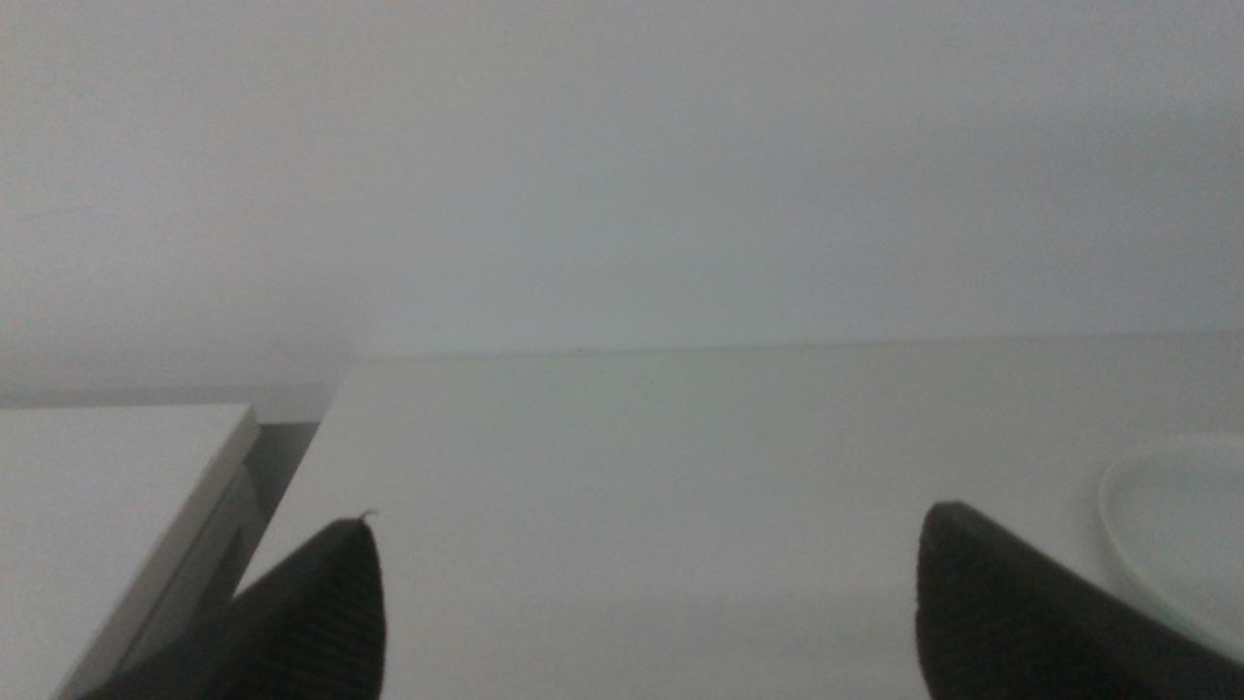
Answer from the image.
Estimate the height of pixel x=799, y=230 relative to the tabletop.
Relative to the tabletop, the height of pixel x=799, y=230 is 87 millimetres.
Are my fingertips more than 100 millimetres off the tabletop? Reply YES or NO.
YES
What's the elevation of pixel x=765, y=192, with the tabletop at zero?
Relative to the tabletop, the height of pixel x=765, y=192 is 117 millimetres.
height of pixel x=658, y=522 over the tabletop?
Pixel x=658, y=522 is 0 millimetres above the tabletop.
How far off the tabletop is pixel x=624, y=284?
Measured up from the tabletop, pixel x=624, y=284 is at 50 millimetres.
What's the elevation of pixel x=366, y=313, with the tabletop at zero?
Relative to the tabletop, the height of pixel x=366, y=313 is 33 millimetres.
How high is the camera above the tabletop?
The camera is 325 millimetres above the tabletop.
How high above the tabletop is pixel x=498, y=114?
Measured up from the tabletop, pixel x=498, y=114 is at 178 millimetres.
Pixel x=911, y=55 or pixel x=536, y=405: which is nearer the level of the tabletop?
Of pixel x=911, y=55 and pixel x=536, y=405, pixel x=536, y=405 is lower.
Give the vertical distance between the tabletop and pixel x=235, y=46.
Pixel x=235, y=46 is 227 millimetres above the tabletop.
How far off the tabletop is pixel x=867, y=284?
Pixel x=867, y=284 is 43 millimetres above the tabletop.
